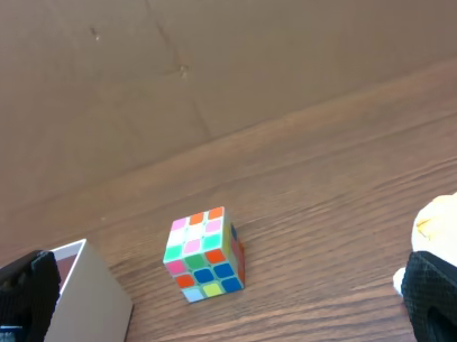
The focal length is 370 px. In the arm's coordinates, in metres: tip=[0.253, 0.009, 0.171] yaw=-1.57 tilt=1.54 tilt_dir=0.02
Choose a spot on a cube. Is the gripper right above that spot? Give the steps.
Cube: pixel (204, 247)
Where the gripper would land: below the image
Gap right in the image ≈ -0.074 m
Gap up in the image ≈ 0.167 m
Image right, in the arm's axes = (cos(yaw), sin(yaw)) = (cos(-1.57), sin(-1.57)) = (0.001, -1.000)
Image up, in the arm's axes = (-sin(yaw), cos(yaw)) = (1.000, 0.001)
Move = gap right · image right + gap up · image up = -0.074 · (0.001, -1.000) + 0.167 · (1.000, 0.001) = (0.167, 0.074) m
Goal = tip + move = (0.253, 0.009) + (0.167, 0.074) = (0.420, 0.083) m
Distance to move = √(0.167² + 0.074²) = 0.183 m
Lined up (within 0.02 m)? 0.183 ≥ 0.02, so no
